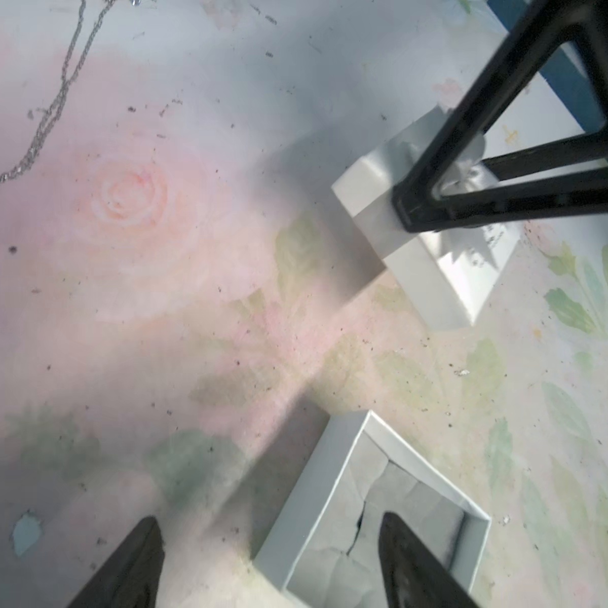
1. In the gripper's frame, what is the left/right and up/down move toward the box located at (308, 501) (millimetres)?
16 to the right, then 33 down
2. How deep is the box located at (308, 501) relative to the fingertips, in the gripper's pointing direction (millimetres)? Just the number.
31
